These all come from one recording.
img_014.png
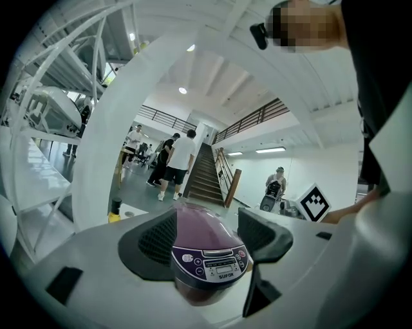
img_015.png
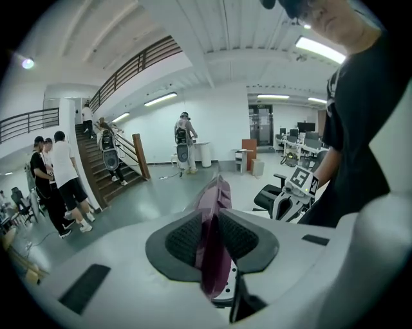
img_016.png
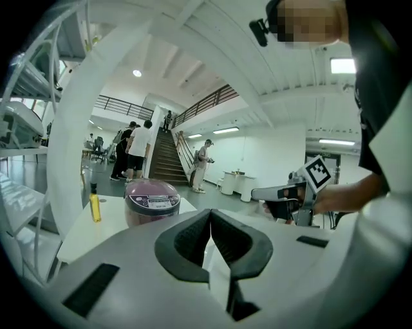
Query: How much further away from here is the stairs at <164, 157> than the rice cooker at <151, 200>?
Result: Approx. 339 centimeters
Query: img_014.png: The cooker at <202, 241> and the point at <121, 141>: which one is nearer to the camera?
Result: The cooker at <202, 241>
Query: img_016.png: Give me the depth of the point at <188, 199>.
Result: Approx. 217 centimeters
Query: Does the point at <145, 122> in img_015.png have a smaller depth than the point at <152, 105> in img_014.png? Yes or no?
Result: Yes
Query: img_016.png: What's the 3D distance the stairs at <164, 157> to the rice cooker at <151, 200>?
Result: Approx. 375 centimeters
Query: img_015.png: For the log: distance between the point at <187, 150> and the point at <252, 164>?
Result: Approx. 185 centimeters
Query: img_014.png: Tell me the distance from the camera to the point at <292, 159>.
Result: Approx. 256 centimeters
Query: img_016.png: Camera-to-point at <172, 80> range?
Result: Approx. 539 centimeters
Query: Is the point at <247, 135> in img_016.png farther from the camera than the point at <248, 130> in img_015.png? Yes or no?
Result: Yes
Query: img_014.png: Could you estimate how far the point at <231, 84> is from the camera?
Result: Approx. 492 centimeters
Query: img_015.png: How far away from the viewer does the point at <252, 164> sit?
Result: Approx. 263 centimeters
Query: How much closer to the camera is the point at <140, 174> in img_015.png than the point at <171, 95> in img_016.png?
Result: 354 centimeters
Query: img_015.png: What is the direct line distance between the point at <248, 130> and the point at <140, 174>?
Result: Approx. 343 centimeters
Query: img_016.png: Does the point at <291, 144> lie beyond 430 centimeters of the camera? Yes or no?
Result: No
